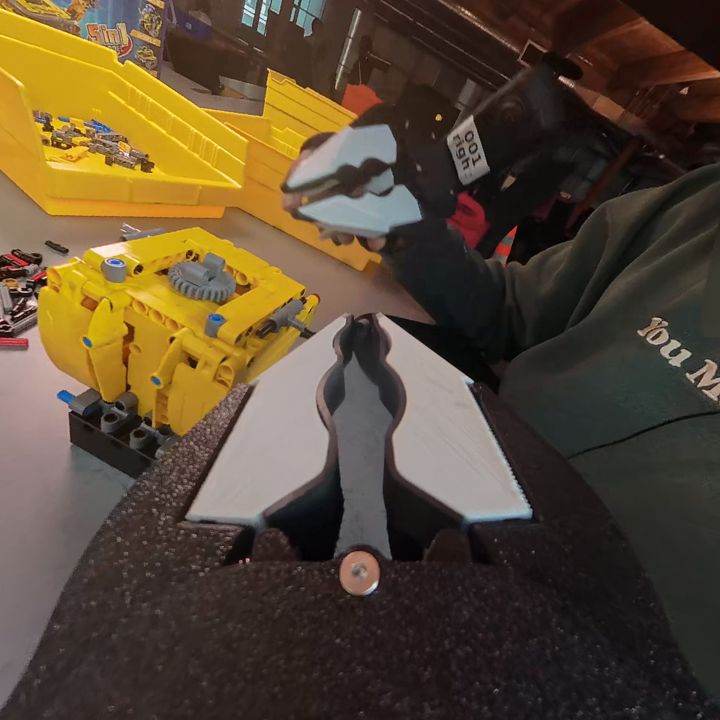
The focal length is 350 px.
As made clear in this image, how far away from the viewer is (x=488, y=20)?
14.966 ft

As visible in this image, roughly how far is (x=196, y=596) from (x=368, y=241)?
234 millimetres

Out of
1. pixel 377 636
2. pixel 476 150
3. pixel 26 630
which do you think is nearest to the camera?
pixel 377 636

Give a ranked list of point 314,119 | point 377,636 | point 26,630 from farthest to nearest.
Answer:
point 314,119 > point 26,630 > point 377,636

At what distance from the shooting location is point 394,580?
52 mm

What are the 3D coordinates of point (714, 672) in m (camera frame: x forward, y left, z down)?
(0.148, -0.153, 0.134)

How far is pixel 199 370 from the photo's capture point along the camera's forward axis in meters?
0.14

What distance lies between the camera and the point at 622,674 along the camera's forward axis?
0.04 metres

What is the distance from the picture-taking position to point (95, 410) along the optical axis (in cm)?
18.0

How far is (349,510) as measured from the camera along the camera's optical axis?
22.4 centimetres

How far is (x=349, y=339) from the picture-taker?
12.1cm

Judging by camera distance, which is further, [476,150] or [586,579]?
[476,150]

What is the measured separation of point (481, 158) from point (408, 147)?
0.06 m

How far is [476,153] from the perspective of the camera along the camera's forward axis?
250 mm

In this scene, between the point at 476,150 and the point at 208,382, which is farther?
the point at 476,150

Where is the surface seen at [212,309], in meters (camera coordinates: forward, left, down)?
(0.161, 0.068, -0.024)

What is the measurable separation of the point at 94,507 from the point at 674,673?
0.21 metres

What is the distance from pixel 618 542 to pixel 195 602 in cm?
6.9

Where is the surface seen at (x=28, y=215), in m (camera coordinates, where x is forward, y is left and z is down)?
(0.309, 0.291, -0.128)

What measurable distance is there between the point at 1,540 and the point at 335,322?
16.7 cm

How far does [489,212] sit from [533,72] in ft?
3.87

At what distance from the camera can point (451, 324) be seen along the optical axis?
1.421 ft

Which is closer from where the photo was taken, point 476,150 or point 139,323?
point 139,323
